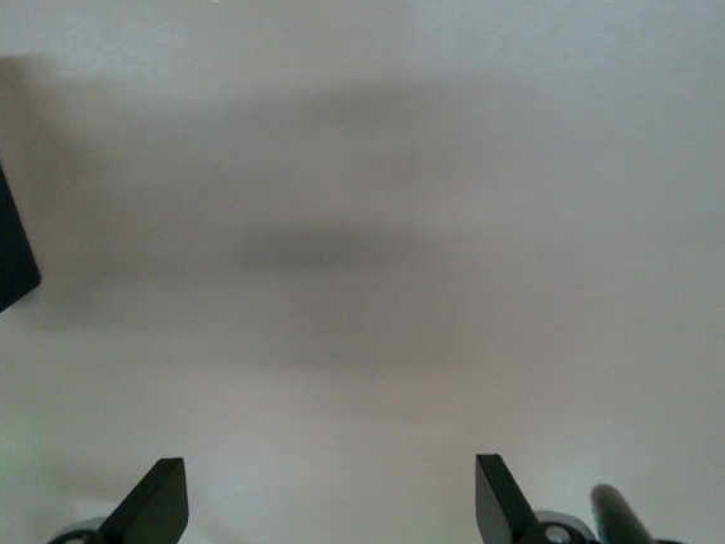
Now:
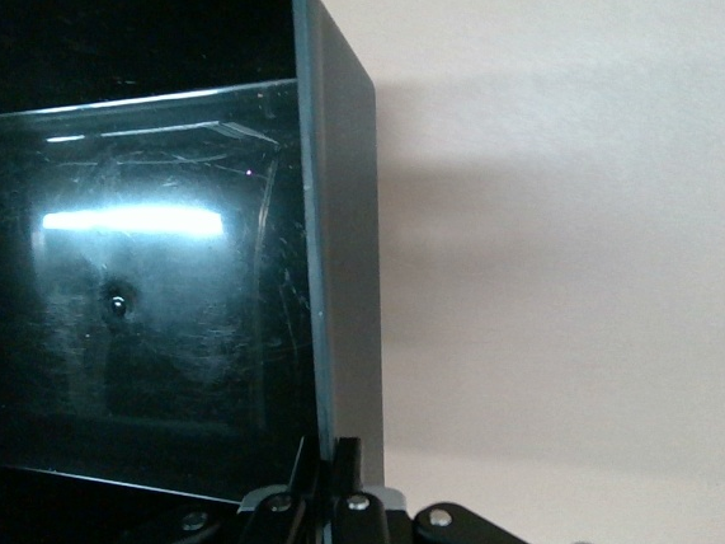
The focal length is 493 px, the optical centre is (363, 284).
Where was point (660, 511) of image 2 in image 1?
out of view
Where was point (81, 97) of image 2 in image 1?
out of view
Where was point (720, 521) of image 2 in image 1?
out of view
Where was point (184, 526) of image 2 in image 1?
on the gripper
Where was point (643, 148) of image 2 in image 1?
out of view
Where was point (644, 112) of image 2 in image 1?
out of view
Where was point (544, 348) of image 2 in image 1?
out of view
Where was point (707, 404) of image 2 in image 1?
out of view
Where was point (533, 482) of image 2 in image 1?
out of view
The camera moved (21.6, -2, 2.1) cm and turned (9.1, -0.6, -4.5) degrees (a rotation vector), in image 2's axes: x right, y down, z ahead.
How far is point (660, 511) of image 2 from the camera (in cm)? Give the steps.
Same point in image 1: out of view, so can't triangulate
Estimated depth ≈ 34.9 cm
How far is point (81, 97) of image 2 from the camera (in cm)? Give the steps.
Same point in image 1: out of view, so can't triangulate
Estimated depth ≈ 24.6 cm
